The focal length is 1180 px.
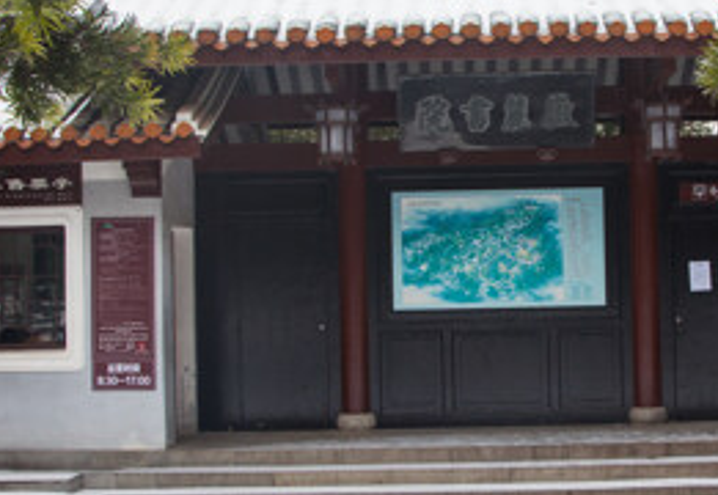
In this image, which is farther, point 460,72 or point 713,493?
point 460,72

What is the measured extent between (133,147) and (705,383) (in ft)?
14.6

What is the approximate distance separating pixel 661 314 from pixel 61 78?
20.0 ft

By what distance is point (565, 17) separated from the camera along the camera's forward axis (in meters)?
7.38

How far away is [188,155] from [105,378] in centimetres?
162

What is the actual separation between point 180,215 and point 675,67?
3.59 m

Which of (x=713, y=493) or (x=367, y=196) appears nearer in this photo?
(x=713, y=493)

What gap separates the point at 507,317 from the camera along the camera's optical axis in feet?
28.5

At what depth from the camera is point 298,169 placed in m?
8.81

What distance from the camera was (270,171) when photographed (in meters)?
8.87

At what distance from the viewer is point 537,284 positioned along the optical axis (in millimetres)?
8643

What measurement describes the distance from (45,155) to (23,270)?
1.03 meters

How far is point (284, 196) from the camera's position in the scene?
8.93 metres

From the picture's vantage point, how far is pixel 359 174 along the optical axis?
27.9 ft

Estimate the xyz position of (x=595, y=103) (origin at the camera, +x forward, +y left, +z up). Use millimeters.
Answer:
(8154, -1658, 1013)

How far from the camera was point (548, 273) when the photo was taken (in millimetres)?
8650

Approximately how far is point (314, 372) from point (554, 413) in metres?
1.81

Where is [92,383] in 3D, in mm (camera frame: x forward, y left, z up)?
(7937, 1727, -890)

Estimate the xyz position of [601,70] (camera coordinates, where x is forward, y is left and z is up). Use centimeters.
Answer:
(900, -187, 137)

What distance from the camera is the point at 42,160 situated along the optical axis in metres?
7.59

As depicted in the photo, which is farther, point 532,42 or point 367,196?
point 367,196
